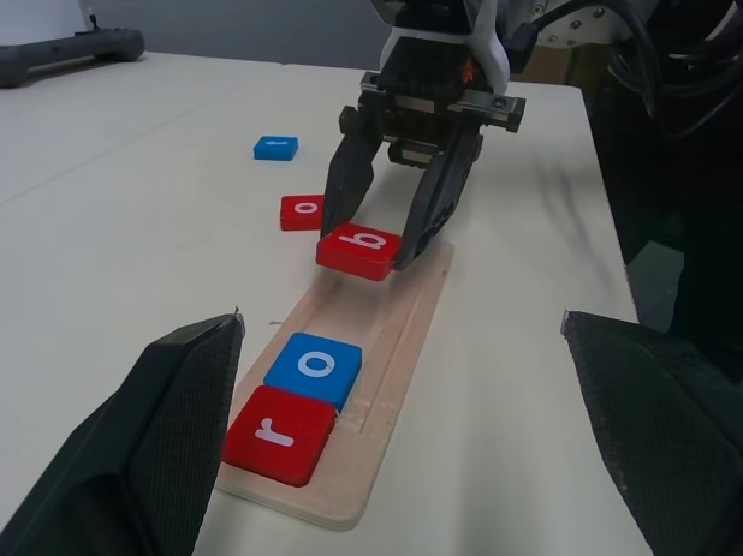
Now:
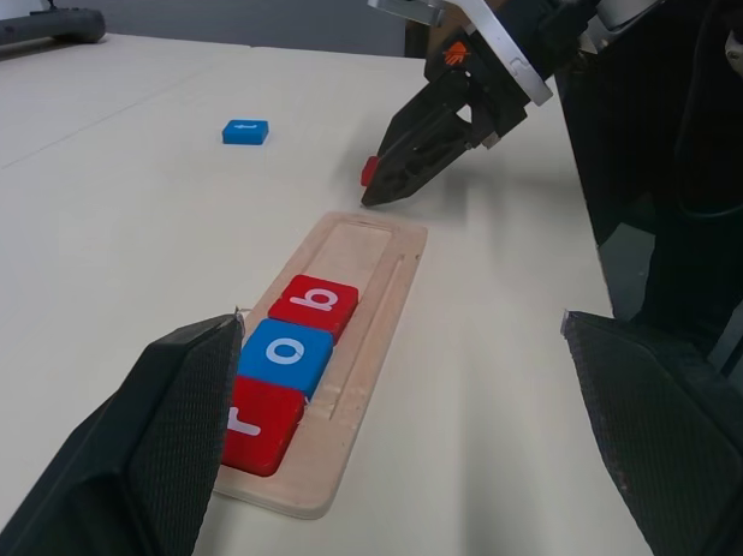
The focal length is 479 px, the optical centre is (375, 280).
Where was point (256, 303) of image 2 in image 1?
[287, 316]
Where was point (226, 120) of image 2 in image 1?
[258, 136]
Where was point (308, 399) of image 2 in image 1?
[338, 412]
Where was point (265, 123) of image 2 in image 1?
[294, 139]
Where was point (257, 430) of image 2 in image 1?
[290, 441]
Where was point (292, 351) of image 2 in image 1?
[323, 364]
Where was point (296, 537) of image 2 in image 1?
[327, 547]
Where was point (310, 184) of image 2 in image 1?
hidden
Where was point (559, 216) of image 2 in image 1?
[587, 234]
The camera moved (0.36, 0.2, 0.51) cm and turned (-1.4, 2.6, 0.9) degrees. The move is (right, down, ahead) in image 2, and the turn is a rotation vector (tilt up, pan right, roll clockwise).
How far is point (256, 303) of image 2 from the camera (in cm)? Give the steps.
In image 1: (287, 316)
Lens distortion: small
With the camera's turn undone = (287, 316) rotated by (1.4, -2.6, -0.9) degrees = (265, 306)
Parallax in x = 265 − 256 = 9 px, too small to triangulate
Depth by eye ≈ 23.7 cm
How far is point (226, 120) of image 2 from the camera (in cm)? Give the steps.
In image 1: (258, 136)
Lens distortion: small
With the camera's turn undone = (258, 136) rotated by (1.4, -2.6, -0.9) degrees = (231, 123)
Parallax in x = 231 − 226 = 5 px, too small to triangulate
Depth by eye ≈ 44.4 cm
